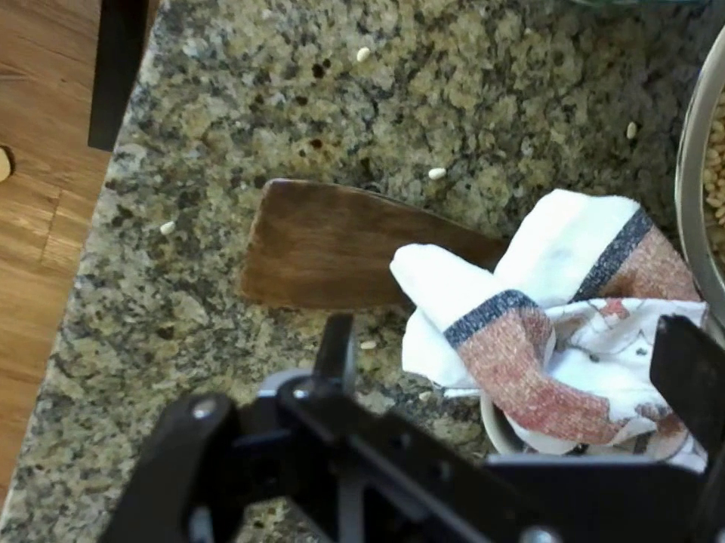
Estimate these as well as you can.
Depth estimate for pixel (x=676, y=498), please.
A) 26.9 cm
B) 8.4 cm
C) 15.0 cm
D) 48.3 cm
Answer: B
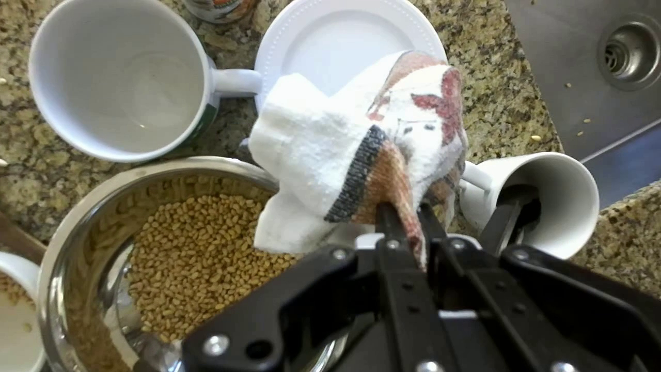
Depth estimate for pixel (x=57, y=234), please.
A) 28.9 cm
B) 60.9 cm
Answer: A
